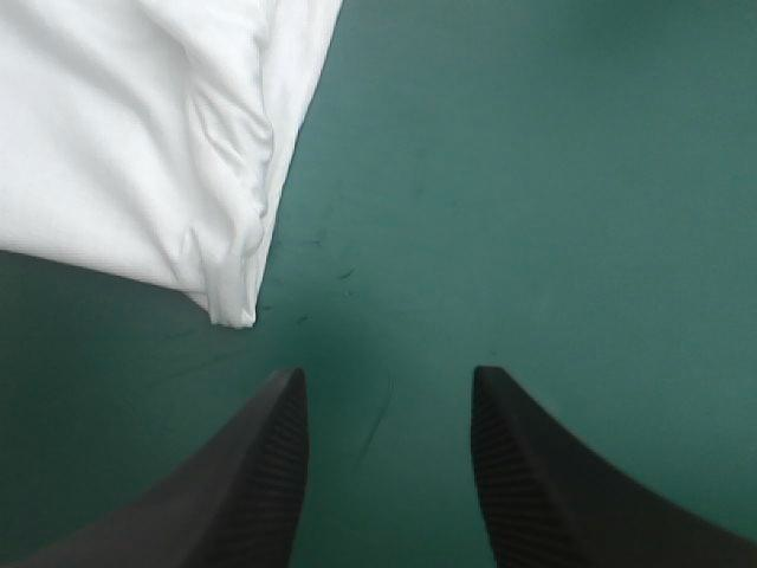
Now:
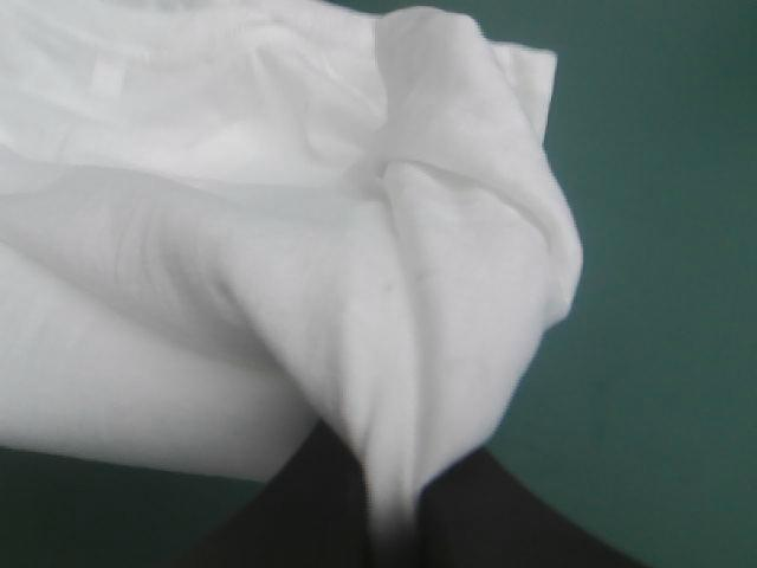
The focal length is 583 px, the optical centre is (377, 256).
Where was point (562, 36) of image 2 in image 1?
out of view
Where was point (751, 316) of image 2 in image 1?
[544, 85]
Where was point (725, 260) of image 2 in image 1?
[524, 41]
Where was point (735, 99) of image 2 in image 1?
out of view
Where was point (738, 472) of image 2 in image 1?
[536, 208]
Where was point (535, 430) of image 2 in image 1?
[374, 183]
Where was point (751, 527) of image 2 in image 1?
[548, 250]
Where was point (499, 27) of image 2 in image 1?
out of view
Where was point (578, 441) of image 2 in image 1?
[410, 190]
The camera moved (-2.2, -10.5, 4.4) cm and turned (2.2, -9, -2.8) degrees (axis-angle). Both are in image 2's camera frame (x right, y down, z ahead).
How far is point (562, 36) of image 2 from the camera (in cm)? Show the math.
In image 1: out of view, so can't triangulate
Depth ≈ 28.4 cm
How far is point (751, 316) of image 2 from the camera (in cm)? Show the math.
In image 1: (544, 85)
Lens distortion: small
With the camera's turn undone = (544, 85) rotated by (-2.2, 9, 2.8) degrees = (654, 110)
Shift in y = 110 − 316 = -206 px
Pixels from centre = 110 − 256 = -146 px
Depth = (focal length × move down − pixels from centre × move ahead) / shift = (583 × (-10.5) − (-146) × 4.4) / (-206) = (-6121.5 − (-642.4)) / (-206) = -5479.1 / (-206) = 26.6 cm
